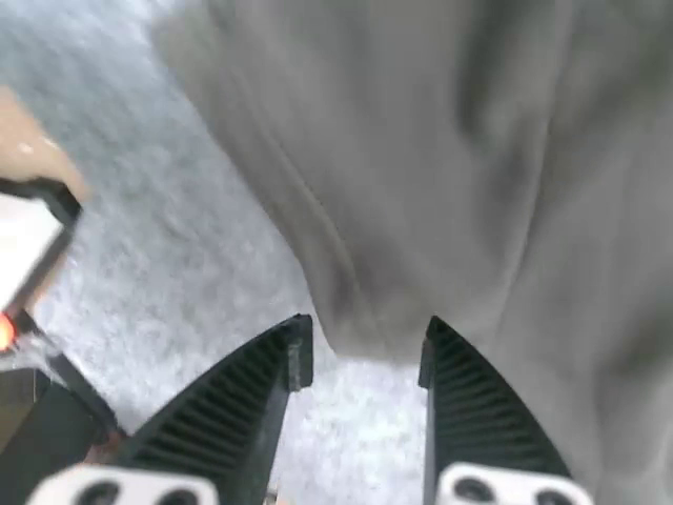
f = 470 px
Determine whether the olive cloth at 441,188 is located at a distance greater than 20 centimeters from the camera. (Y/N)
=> N
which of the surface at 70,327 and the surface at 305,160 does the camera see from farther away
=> surface at 70,327
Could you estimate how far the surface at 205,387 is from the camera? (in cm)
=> 9.7
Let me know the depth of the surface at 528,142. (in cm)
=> 12.9
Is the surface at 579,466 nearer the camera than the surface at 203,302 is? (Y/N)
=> N
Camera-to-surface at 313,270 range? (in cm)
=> 16.0
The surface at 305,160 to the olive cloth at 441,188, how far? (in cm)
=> 4.0
